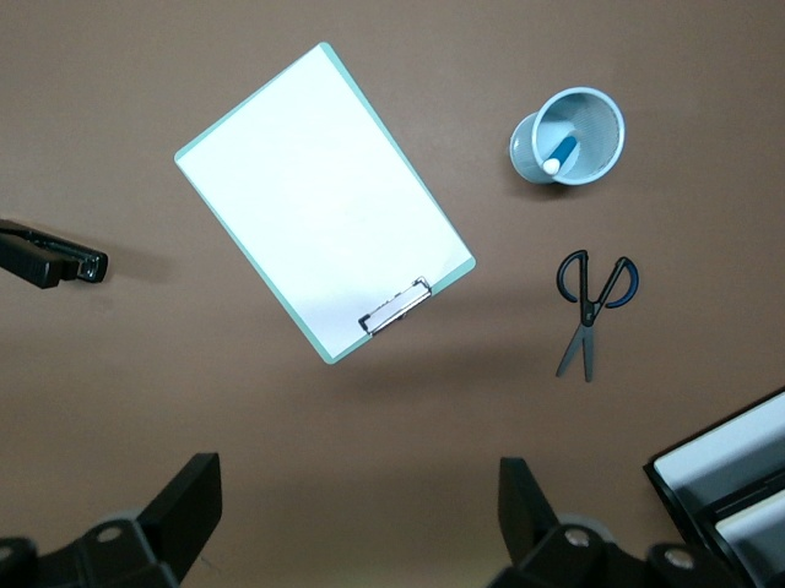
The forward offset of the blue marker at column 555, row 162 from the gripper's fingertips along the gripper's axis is 11.7 inches.
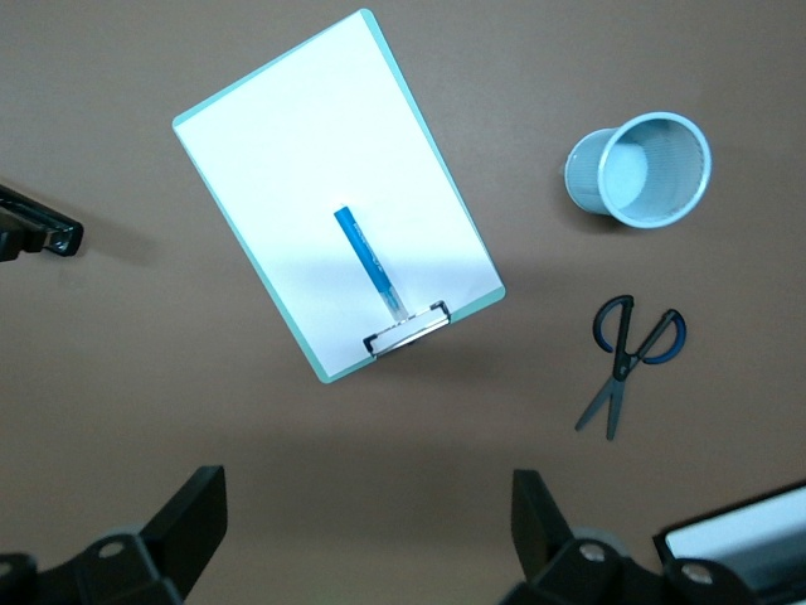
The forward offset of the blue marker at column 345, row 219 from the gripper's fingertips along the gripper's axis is 13.2 inches.
